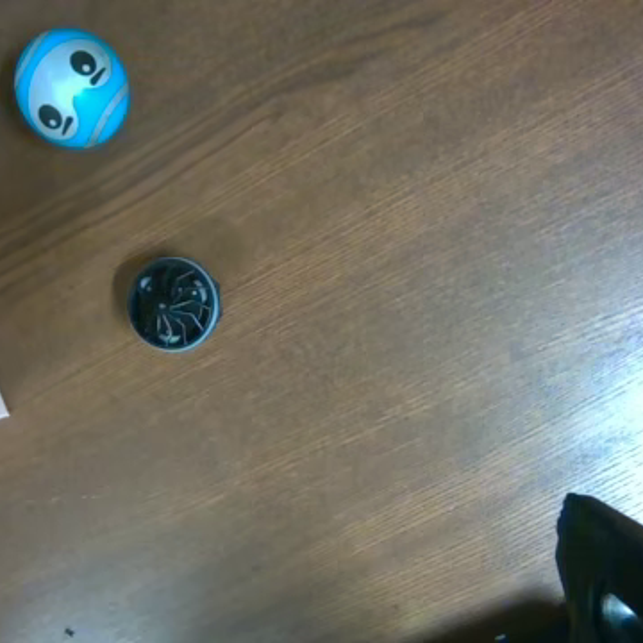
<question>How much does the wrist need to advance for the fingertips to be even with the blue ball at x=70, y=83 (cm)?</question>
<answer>23.8 cm</answer>
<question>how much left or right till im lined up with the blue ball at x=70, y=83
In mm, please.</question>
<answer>89 mm to the left</answer>
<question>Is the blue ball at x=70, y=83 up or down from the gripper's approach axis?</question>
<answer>up</answer>
